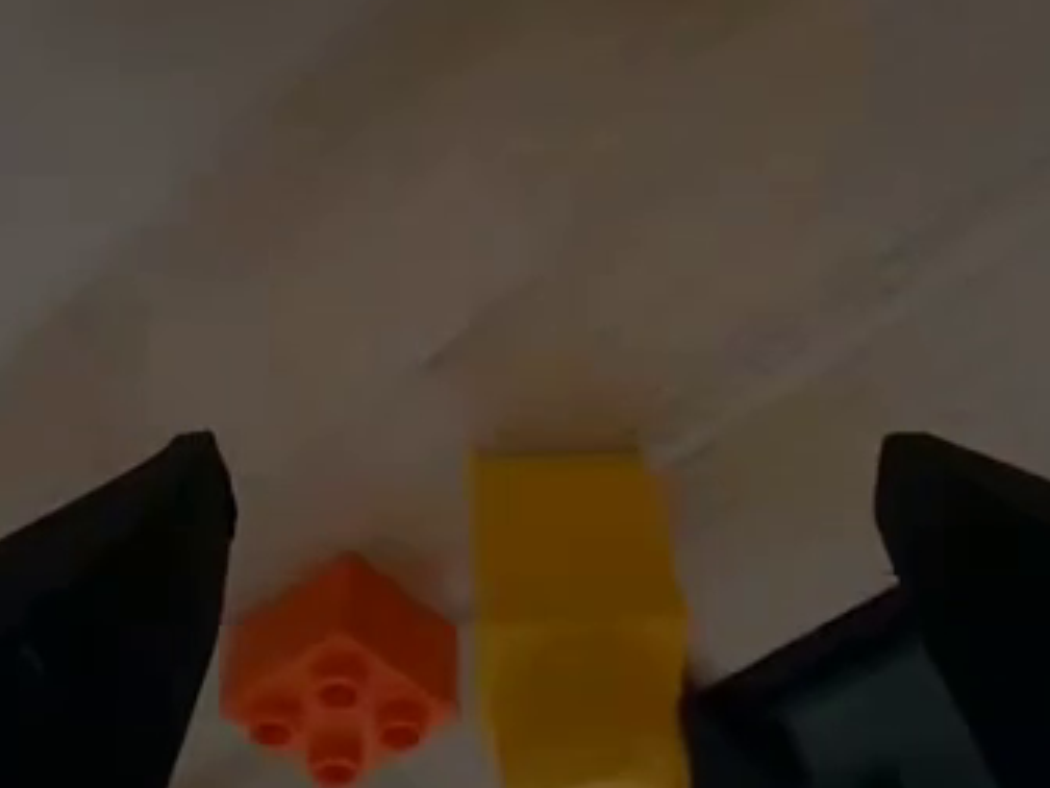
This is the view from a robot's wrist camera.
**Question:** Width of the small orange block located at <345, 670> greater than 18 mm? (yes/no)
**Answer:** yes

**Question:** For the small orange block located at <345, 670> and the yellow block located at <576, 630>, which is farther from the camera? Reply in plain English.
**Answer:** The small orange block sits farther back.

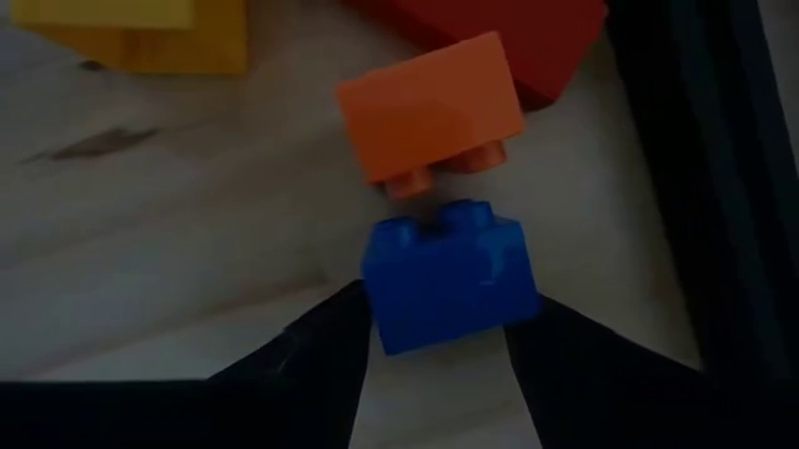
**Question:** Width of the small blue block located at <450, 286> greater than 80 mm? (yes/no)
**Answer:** no

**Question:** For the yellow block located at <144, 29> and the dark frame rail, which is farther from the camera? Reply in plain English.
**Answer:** The dark frame rail sits farther back.

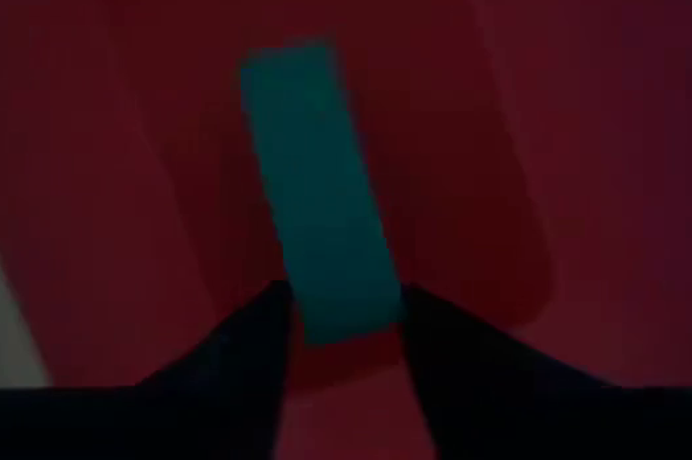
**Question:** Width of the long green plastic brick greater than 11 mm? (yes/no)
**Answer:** yes

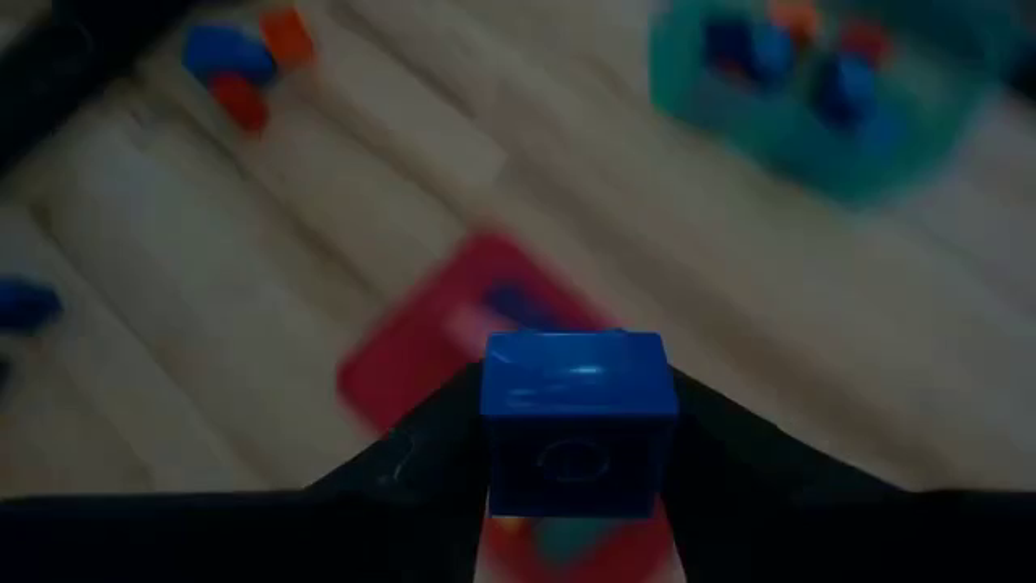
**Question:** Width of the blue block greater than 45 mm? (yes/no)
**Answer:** no

